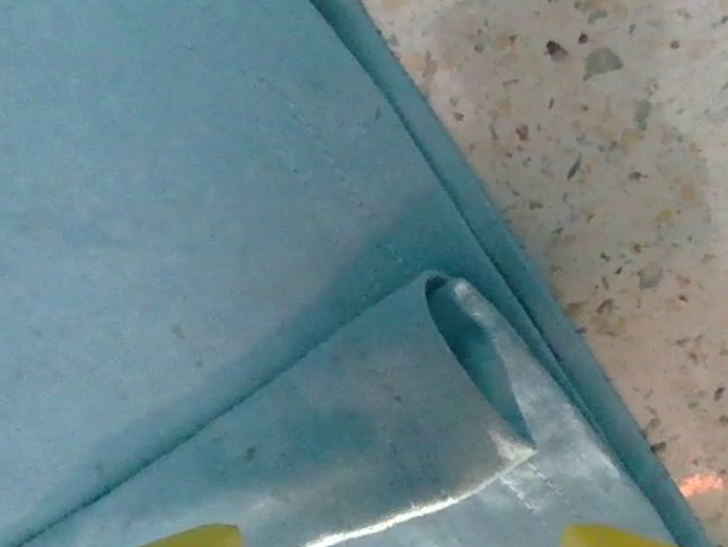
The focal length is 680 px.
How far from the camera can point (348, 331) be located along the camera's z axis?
0.400 feet

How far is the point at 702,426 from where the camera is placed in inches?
4.61

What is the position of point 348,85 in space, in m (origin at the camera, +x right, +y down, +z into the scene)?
(-0.002, -0.030, 0.112)

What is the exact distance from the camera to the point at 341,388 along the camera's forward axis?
0.399ft

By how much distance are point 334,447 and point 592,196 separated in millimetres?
63

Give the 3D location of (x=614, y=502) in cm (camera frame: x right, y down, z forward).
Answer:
(4.8, 4.4, 12.6)

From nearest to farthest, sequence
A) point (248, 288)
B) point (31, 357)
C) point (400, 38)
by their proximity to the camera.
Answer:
point (400, 38) < point (248, 288) < point (31, 357)

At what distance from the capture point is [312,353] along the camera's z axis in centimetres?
12.6

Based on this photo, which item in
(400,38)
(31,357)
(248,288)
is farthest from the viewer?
(31,357)

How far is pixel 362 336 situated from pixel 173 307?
0.041m

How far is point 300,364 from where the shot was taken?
0.127m

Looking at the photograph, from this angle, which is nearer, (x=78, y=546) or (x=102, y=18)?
(x=102, y=18)

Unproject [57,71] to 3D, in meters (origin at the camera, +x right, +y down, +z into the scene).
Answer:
(-0.055, -0.036, 0.124)

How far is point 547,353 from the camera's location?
0.386 feet

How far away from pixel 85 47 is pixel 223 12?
1.07 inches

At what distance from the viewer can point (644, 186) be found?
0.105 metres

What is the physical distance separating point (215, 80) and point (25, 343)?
7.6cm

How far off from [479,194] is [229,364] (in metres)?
0.061

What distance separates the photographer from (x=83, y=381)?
14.9 centimetres

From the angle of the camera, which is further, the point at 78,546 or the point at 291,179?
the point at 78,546

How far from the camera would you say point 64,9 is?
0.392 ft

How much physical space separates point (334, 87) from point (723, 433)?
9.1 cm

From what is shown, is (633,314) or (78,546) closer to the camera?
(633,314)
